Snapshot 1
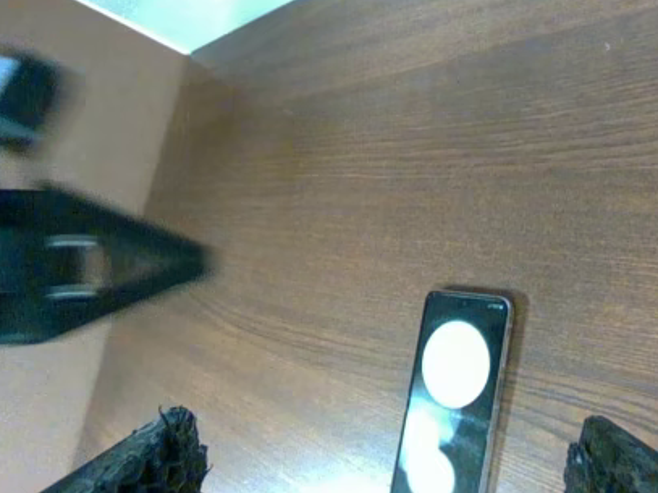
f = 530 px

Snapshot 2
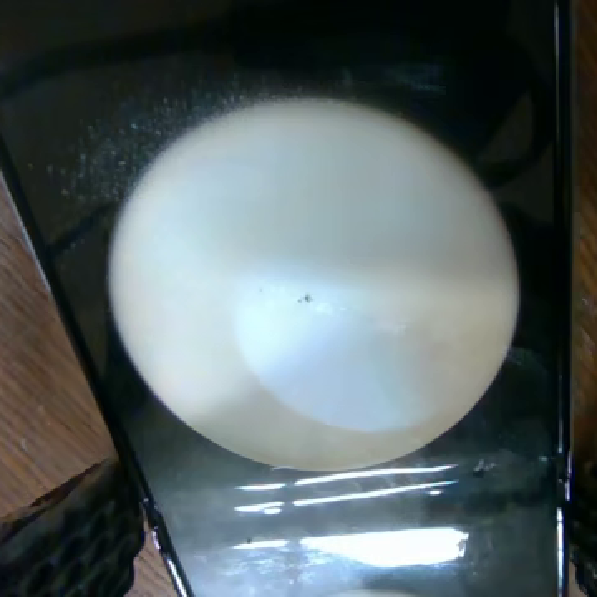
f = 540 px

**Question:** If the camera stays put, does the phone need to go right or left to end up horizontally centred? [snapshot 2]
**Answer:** right

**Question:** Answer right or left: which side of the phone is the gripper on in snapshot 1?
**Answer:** left

